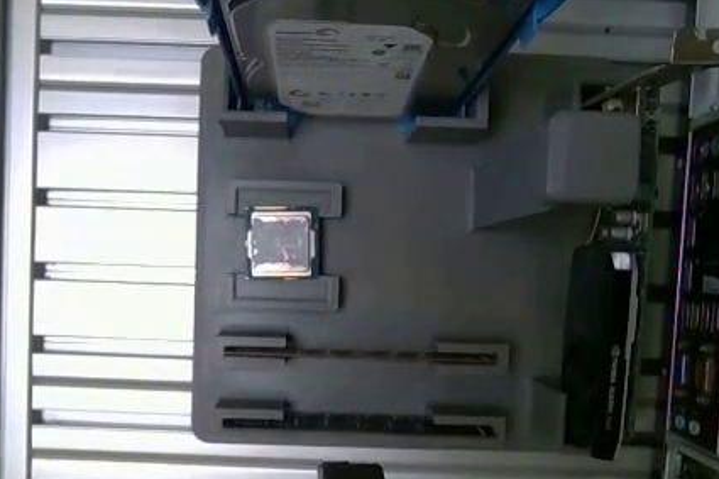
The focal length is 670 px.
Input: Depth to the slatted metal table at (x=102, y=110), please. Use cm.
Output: 35.2 cm.
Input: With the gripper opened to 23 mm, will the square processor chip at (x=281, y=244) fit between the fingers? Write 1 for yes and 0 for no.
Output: 0
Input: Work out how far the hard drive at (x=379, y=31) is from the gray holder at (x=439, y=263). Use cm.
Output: 14.5 cm.
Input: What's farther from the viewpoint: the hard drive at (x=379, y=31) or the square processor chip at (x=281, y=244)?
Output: The square processor chip.
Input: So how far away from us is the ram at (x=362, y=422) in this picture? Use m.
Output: 0.349 m.
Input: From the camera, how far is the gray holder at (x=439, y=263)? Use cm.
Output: 34.6 cm.
